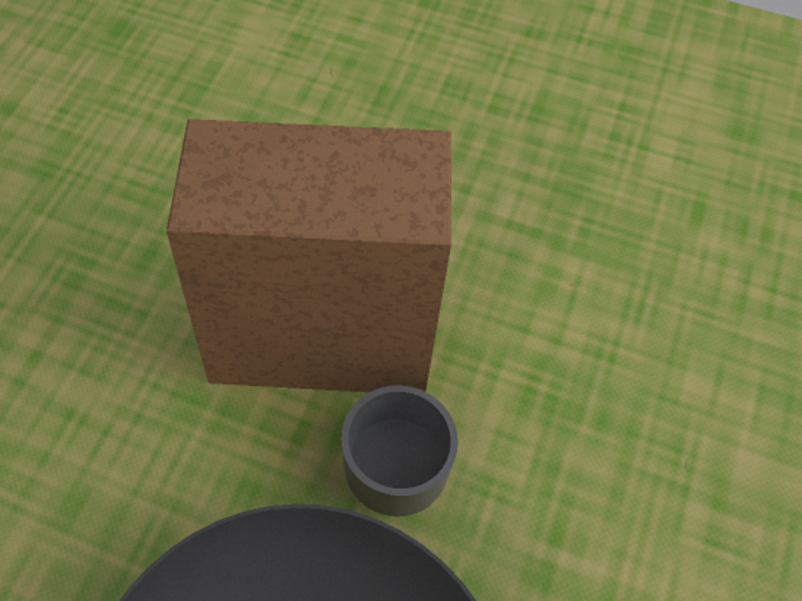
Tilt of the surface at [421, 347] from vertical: 0°
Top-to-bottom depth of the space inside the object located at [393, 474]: 0.8 inches
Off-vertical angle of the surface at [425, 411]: 2°
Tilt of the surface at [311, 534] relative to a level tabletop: 63°
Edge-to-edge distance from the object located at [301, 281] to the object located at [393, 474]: 0.3 inches
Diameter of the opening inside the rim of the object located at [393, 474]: 1.2 inches
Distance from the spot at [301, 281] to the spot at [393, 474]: 3.2 inches
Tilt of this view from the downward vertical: 30°
